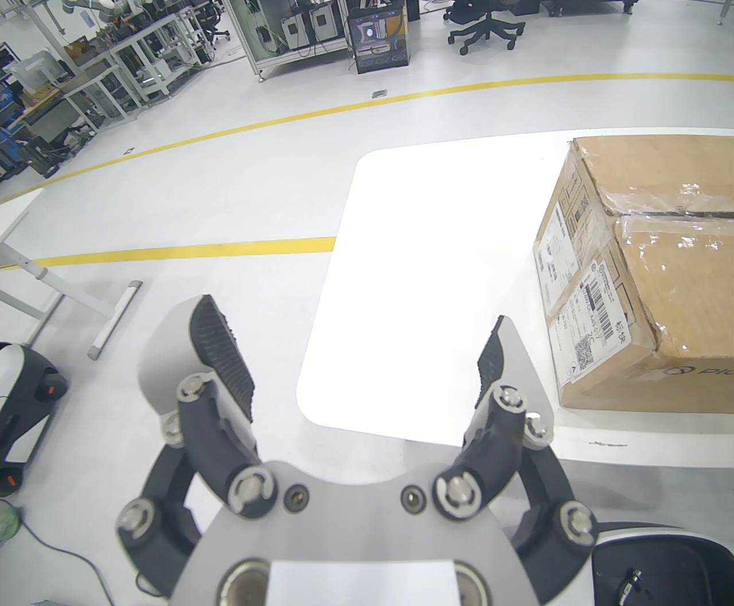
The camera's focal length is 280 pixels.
Operator: Checking: how far is the spot at (197, 338) from my camera right now?
Robot: 0.091 m.
Operator: At what distance from the camera does the spot at (297, 101) appear?
Robot: 2.428 m.
Operator: What depth would a depth sensor at the camera report for the spot at (488, 372)?
Robot: 0.105 m.
